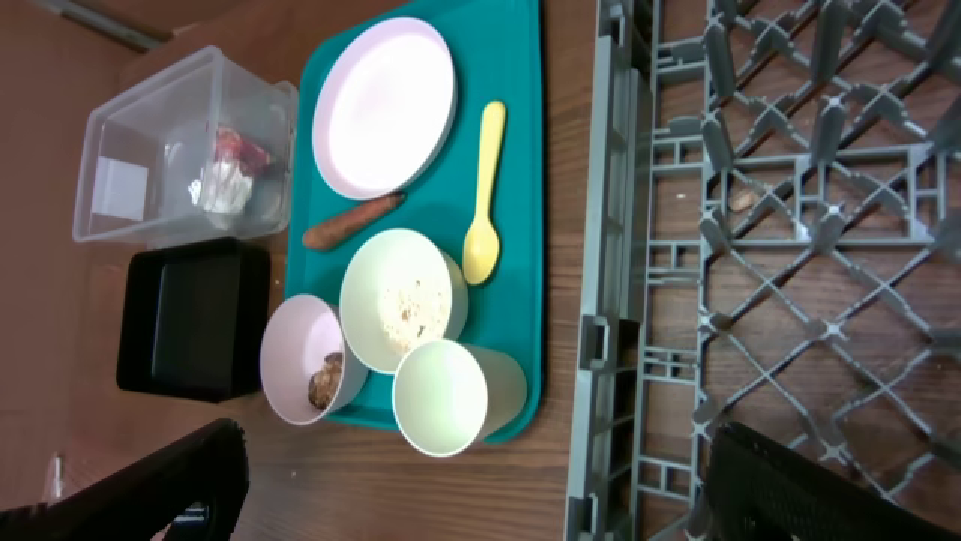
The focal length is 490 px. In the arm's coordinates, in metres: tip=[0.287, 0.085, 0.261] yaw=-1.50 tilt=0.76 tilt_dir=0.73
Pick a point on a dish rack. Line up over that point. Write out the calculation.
Dish rack: pixel (843, 175)
Spot straight below the gripper: (678, 374)
Error right in the image ~ 0.096 m
Error up in the image ~ 0.116 m
Image right, in the arm's axes = (cos(yaw), sin(yaw)) = (cos(-1.50), sin(-1.50)) = (0.071, -0.997)
Image up, in the arm's axes = (-sin(yaw), cos(yaw)) = (0.997, 0.071)
Move = error right * image right + error up * image up = 0.096 * (0.071, -0.997) + 0.116 * (0.997, 0.071) = (0.122, -0.087) m
New position = tip + move = (0.287, 0.085) + (0.122, -0.087) = (0.409, -0.002) m
Length of the move = sqrt(0.122**2 + (-0.087)**2) = 0.150 m
Lined up already (within 0.02 m)? 0.150 >= 0.02, so no
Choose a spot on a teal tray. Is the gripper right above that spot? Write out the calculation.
Teal tray: pixel (488, 29)
Spot straight below the gripper: (678, 374)
Error right in the image ~ -0.149 m
Error up in the image ~ 0.302 m
Image right, in the arm's axes = (cos(yaw), sin(yaw)) = (cos(-1.50), sin(-1.50)) = (0.071, -0.997)
Image up, in the arm's axes = (-sin(yaw), cos(yaw)) = (0.997, 0.071)
Move = error right * image right + error up * image up = -0.149 * (0.071, -0.997) + 0.302 * (0.997, 0.071) = (0.291, 0.170) m
New position = tip + move = (0.287, 0.085) + (0.291, 0.170) = (0.578, 0.255) m
Length of the move = sqrt(0.291**2 + 0.170**2) = 0.337 m
Lined up (within 0.02 m)? 0.337 >= 0.02, so no
